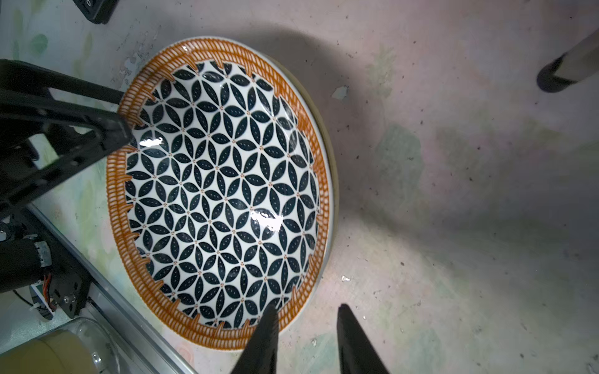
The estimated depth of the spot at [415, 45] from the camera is 14.2 cm.
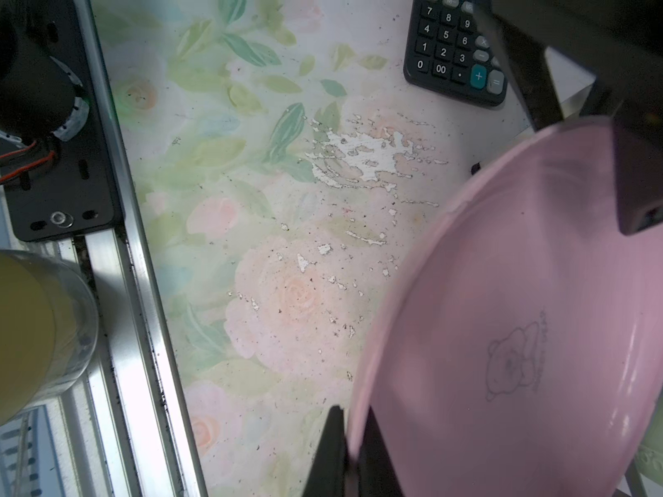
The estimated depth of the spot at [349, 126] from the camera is 28.7 cm.
